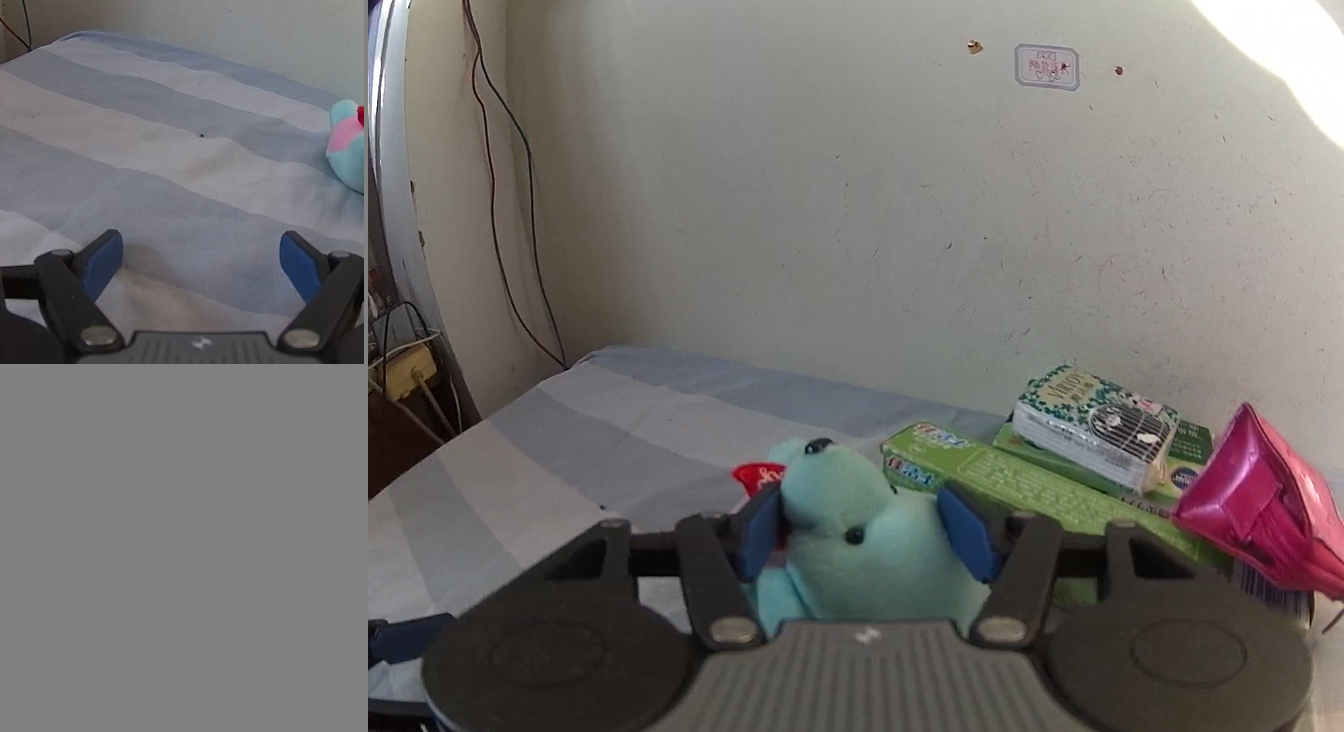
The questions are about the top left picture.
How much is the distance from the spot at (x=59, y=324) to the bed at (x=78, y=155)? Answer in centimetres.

~15.3 cm

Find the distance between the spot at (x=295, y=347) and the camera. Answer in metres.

~0.059 m

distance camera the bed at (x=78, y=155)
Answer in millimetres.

~208 mm

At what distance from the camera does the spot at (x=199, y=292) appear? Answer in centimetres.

~14.8 cm

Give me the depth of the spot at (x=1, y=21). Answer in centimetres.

~40.4 cm

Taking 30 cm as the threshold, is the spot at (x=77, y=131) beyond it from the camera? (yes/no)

No

